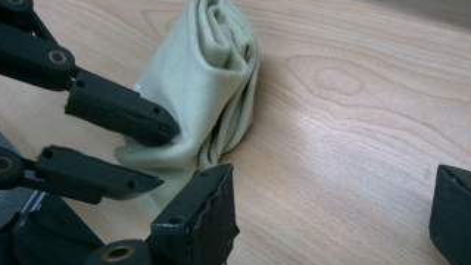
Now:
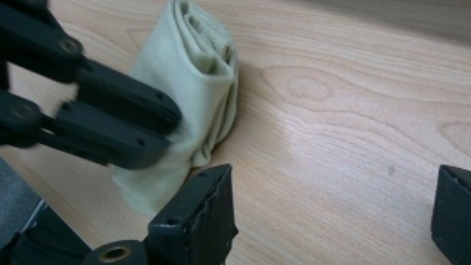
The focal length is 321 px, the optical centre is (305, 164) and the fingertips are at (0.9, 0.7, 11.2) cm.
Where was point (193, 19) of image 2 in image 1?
[219, 12]
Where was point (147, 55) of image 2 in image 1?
[166, 44]
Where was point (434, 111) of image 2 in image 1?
out of view
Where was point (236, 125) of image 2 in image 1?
[258, 118]
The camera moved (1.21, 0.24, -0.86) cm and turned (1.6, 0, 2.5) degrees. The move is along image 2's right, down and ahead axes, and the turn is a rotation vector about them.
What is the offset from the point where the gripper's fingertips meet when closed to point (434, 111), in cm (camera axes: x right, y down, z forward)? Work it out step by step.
Same point in image 1: out of view, so can't triangulate
Estimated depth ≈ 13.4 cm
Right of the camera = (x - centre x) × depth / focal length = (434 - 305) × 13.4 / 321 = 5.4 cm
Down from the camera = (y - centre y) × depth / focal length = (111 - 164) × 13.4 / 321 = -2.2 cm
From the fingertips = (right, down, depth) - fingertips = (5.4, -2.2, 13.4) - (0.9, 0.7, 11.2) = (4.5, -2.9, 2.2) cm
Is that point where the fingertips would close? no
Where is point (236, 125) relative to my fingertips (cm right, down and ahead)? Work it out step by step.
Same point in image 1: (258, 118)
Lens distortion: small
With the camera's turn undone = (258, 118) rotated by (-1.6, 0, -2.5) degrees = (256, 129)
Shift in x = 256 - 236 = 20 px
Pixels from centre = 256 - 305 = -49 px
Depth = (focal length × move right - pixels from centre × move ahead) / shift = (321 × 1.21 - (-49) × (-0.86)) / 20 = (388.41 - 42.14) / 20 = 346.27 / 20 = 17.3 cm
Right of the camera = (x - centre x) × depth / focal length = (236 - 305) × 17.3 / 321 = -3.7 cm
Down from the camera = (y - centre y) × depth / focal length = (125 - 164) × 17.3 / 321 = -2.1 cm
From the fingertips = (right, down, depth) - fingertips = (-3.7, -2.1, 17.3) - (0.9, 0.7, 11.2) = (-4.6, -2.8, 6.1) cm
Is that point where the fingertips would close? no
